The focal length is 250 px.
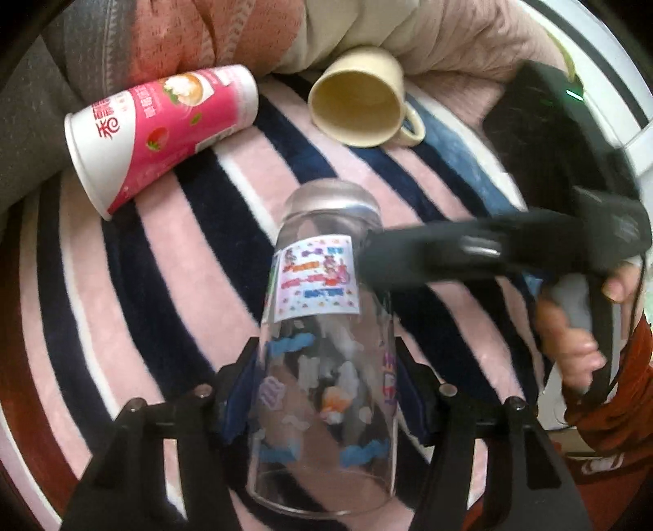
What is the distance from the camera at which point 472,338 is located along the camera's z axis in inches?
6.43

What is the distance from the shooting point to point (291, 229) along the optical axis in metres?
0.128

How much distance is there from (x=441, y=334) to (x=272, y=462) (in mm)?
135

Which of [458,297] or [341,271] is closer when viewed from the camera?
[341,271]

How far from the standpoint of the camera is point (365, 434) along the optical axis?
7.2 cm

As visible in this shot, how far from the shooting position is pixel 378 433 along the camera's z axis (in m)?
0.075

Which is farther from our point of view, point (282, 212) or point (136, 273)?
point (282, 212)

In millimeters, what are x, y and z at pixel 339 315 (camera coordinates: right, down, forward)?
(5, 15, 96)

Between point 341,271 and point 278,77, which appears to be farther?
point 278,77

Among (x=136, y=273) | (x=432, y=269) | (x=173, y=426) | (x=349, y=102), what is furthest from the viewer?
(x=349, y=102)

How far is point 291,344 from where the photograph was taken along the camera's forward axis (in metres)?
0.094

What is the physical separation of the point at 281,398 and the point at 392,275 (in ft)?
0.215

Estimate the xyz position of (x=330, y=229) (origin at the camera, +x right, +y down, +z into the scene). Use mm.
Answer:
(3, -22, 118)

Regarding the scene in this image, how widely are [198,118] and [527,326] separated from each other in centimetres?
31.9

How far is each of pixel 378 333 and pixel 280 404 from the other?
0.153 ft

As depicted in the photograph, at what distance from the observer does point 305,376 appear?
0.280 feet

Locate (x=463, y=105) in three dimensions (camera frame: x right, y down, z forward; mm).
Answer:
(200, -248, 260)

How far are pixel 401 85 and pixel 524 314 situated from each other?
0.813 ft

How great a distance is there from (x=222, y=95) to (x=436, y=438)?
0.205m

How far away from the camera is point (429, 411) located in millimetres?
72

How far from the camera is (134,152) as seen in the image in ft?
0.307

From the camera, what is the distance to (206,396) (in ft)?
0.239

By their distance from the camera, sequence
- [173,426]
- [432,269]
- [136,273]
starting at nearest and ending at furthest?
[173,426] < [432,269] < [136,273]
